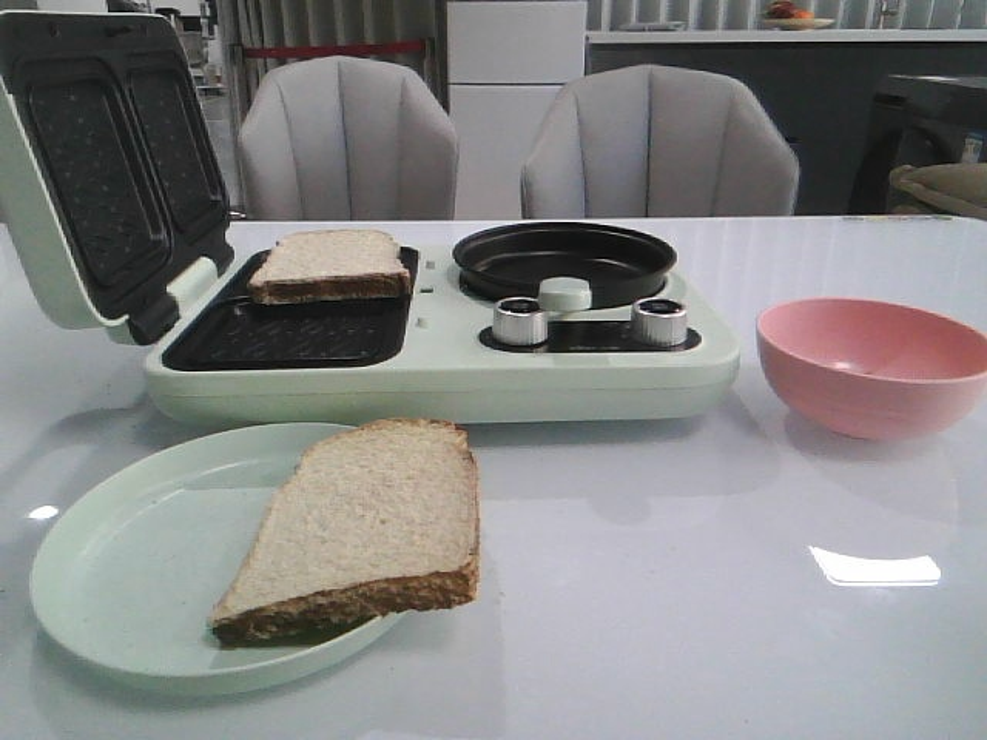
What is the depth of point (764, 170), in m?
1.309
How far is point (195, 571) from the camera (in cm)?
34.7
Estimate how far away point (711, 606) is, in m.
0.337
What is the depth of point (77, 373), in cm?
56.6
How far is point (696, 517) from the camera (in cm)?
39.8
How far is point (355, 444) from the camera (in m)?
0.406
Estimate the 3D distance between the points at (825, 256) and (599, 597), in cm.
62.9
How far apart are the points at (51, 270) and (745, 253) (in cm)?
68.3
